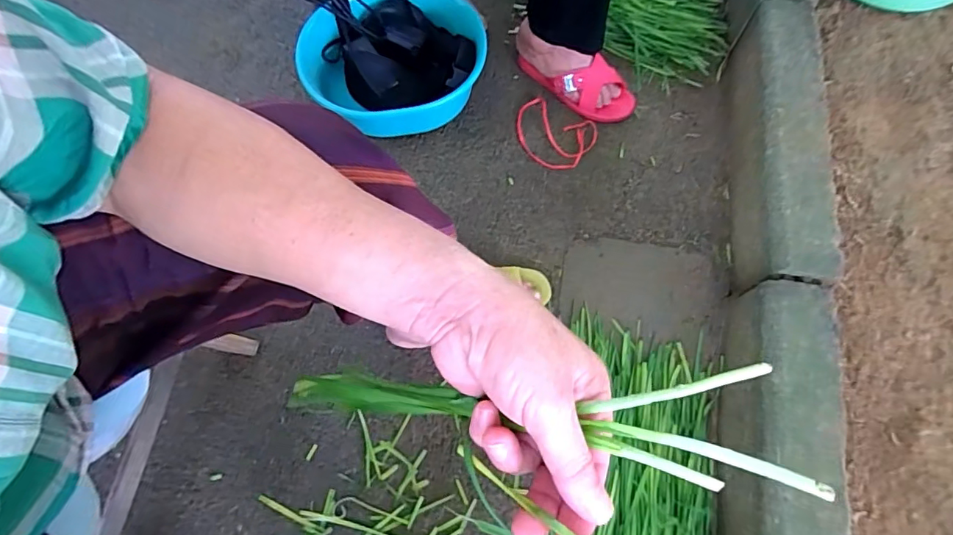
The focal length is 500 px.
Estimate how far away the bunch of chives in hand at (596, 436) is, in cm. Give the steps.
Opposite edges: (293, 390), (834, 501)
Real size ≈ 31.3 cm
Size in the image = √((834 - 293)² + (501 - 390)²) = 552 px
Depth = focal length × real size / size in the image = 500 × 31.3 / 552 = 28.4 cm
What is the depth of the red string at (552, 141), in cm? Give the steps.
Opposite edges: (516, 114), (590, 150)
Real size ≈ 14.8 cm
Size in the image = √((590 - 516)² + (150 - 114)²) = 82 px
Depth = focal length × real size / size in the image = 500 × 14.8 / 82 = 90.2 cm
